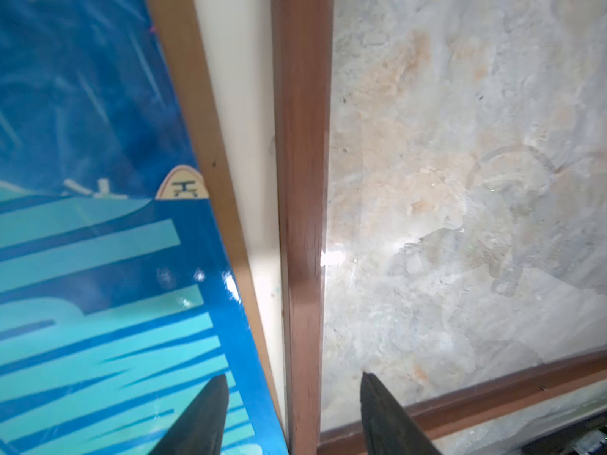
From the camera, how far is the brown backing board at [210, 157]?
9.7 centimeters
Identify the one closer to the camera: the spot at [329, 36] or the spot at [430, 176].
the spot at [329, 36]
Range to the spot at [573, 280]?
20.6 centimeters
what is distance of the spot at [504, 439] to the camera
27.4 centimeters
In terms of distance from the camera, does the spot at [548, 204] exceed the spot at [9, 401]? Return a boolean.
true
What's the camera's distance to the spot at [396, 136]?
11.9 centimeters
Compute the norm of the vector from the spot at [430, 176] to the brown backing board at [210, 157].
10.5 centimeters
